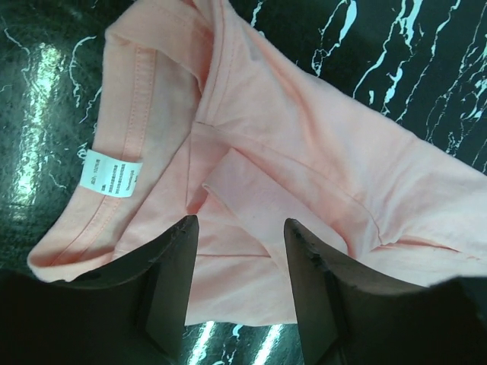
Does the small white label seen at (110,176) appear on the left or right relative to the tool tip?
My answer: left.
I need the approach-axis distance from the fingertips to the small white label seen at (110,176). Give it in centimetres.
4.0 centimetres ahead.
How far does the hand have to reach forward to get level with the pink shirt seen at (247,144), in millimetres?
70 millimetres ahead.
